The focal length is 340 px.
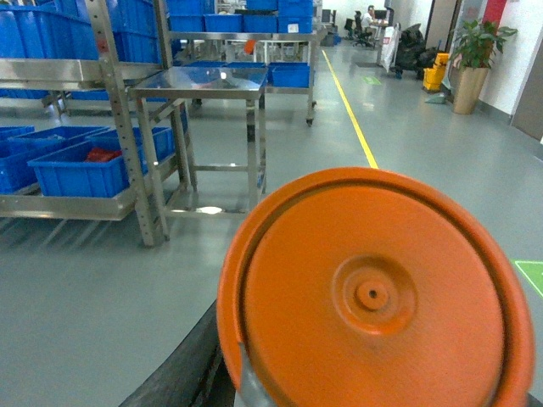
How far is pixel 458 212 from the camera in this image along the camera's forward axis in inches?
2.72

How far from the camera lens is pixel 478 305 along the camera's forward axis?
0.221ft

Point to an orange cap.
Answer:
[373, 297]

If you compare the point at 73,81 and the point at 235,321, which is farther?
the point at 73,81

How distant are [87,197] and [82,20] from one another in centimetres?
69.8

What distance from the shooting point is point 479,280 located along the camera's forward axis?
0.222ft

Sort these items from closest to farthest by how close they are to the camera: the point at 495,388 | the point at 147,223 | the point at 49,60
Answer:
the point at 495,388 < the point at 49,60 < the point at 147,223

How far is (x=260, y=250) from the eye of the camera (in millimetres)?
70

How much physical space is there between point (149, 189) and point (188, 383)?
1786 mm

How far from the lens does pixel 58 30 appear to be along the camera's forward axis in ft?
3.86

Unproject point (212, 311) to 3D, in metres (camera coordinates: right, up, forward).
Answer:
(-0.015, -0.023, 0.077)

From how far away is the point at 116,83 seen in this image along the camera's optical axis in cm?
131.7

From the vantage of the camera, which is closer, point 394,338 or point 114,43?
point 394,338

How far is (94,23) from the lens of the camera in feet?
3.97

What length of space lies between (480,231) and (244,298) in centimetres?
5.0

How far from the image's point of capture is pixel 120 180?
5.007 feet

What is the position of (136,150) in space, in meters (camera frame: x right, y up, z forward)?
(-0.616, 0.267, 1.489)
